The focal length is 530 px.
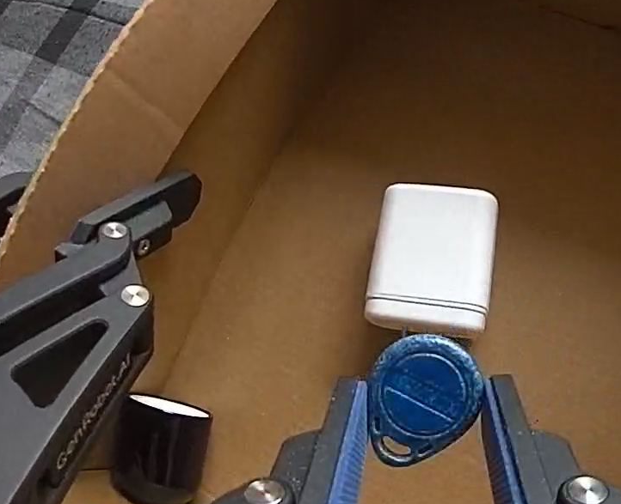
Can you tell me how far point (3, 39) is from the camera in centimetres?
34.1

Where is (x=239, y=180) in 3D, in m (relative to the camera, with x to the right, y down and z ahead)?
(-0.030, -0.030, 0.221)

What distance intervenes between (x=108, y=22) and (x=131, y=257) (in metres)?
0.24

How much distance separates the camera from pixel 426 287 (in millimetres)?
174

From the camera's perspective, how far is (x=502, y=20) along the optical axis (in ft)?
0.72

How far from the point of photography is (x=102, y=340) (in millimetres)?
109

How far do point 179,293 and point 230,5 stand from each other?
11.3 centimetres

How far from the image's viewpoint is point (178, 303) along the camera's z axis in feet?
0.71

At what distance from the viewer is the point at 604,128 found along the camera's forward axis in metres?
0.19

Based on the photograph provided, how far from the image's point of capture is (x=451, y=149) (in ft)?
0.69

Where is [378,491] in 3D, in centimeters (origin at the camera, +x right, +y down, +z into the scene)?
(2.3, 9.1, 18.6)

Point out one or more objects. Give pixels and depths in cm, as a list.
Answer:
- black cup (161, 451): 19.0 cm
- round blue key fob (425, 386): 11.4 cm

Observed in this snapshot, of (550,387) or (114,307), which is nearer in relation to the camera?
(114,307)

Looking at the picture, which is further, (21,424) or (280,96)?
(280,96)

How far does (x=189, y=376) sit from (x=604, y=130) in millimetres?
207

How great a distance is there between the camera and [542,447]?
0.277 ft

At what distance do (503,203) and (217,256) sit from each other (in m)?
0.12

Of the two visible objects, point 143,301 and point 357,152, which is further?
point 357,152
